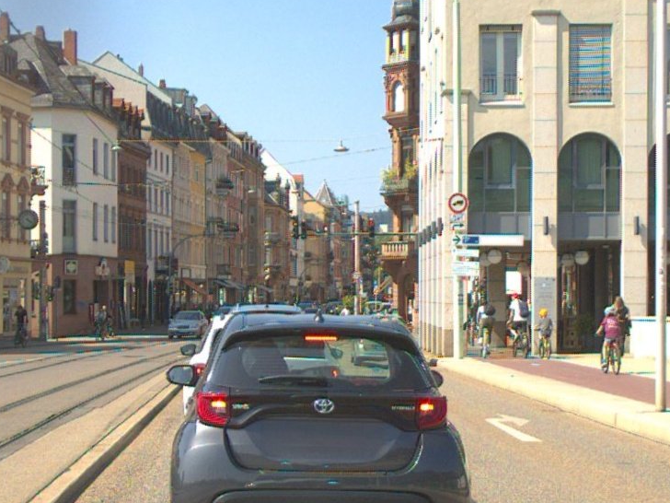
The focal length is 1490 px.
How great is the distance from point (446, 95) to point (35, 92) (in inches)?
1359

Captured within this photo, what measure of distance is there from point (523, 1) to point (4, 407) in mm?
29361

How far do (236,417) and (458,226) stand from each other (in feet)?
118

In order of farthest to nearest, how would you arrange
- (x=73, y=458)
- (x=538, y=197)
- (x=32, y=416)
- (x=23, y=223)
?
(x=23, y=223) > (x=538, y=197) > (x=32, y=416) > (x=73, y=458)

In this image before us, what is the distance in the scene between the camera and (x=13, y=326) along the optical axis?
73.5 meters

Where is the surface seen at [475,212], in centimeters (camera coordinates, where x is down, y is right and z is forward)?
(-119, 450, 4795)

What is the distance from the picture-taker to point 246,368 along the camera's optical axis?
8338 mm

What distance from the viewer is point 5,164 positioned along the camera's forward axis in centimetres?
7216

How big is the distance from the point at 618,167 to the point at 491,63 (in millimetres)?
7802

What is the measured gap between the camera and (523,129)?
157 ft

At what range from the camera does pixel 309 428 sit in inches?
330

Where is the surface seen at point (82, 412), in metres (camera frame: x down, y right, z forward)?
(2.19, -3.63, 21.19)

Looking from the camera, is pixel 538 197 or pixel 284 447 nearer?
pixel 284 447

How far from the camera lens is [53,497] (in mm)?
11176

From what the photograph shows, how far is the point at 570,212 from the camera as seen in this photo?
47969 millimetres

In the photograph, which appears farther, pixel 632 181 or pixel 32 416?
pixel 632 181

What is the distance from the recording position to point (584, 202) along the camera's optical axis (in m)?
48.0

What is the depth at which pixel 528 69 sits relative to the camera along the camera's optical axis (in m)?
47.8

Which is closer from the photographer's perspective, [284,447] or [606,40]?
[284,447]

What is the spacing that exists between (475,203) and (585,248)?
32.8 feet

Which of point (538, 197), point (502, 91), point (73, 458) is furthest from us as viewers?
point (502, 91)

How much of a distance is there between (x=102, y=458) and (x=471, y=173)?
122ft

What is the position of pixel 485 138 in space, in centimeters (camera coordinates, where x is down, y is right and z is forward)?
(-343, 481, 4798)
